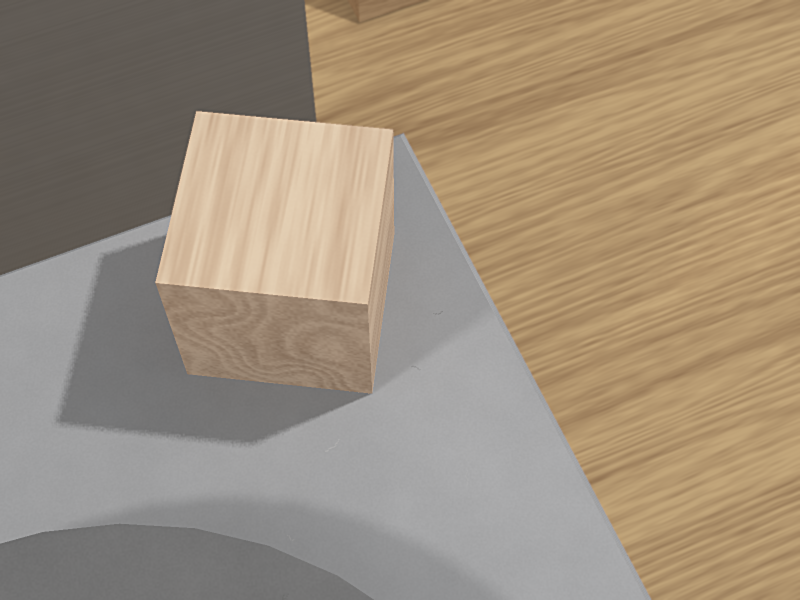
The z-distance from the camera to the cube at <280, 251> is 33.0 cm.
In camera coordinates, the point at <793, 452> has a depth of 122.5 cm.
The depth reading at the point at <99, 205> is 60.2 cm.
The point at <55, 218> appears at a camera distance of 59.7 cm.
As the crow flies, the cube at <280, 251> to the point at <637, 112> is 114.8 cm.
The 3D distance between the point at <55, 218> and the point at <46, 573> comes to 30.3 cm.
